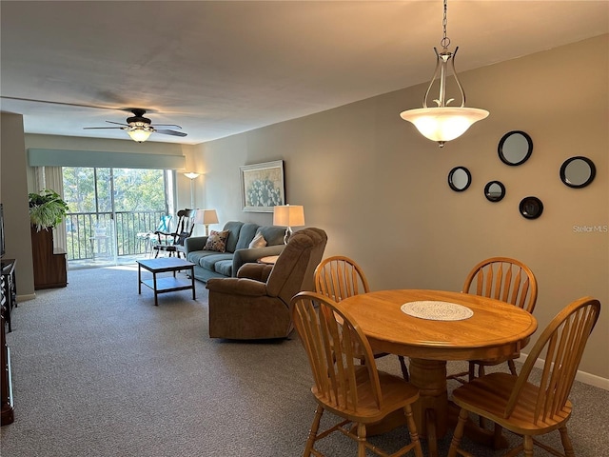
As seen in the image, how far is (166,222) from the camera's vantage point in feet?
27.4

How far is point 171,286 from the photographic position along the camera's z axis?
17.5ft

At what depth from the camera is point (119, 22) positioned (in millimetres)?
2406

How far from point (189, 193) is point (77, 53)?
5861 mm

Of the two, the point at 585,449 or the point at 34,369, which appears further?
the point at 34,369

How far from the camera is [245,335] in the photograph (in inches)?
147

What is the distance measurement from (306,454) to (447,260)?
235cm

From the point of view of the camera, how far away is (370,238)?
457 centimetres

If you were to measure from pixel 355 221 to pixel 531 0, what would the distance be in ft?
9.32

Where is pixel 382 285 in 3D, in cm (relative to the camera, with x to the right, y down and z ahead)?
(83, 61, 446)

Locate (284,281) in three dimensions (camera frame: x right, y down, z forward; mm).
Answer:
(-182, 469, 3678)

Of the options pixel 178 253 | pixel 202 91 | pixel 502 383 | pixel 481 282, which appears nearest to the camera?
pixel 502 383

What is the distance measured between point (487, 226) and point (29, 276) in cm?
549

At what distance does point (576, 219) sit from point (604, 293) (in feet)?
1.76

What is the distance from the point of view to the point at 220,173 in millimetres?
7652

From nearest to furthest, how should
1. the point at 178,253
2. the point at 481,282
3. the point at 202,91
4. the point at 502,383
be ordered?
the point at 502,383 → the point at 481,282 → the point at 202,91 → the point at 178,253

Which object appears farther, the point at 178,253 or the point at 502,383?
the point at 178,253

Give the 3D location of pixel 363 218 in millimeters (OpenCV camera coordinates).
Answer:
(656, -112, 4648)

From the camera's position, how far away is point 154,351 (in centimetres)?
361

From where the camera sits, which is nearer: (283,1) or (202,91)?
(283,1)

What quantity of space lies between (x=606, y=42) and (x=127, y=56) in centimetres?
328

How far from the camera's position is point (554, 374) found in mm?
1667

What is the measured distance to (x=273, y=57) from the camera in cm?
307
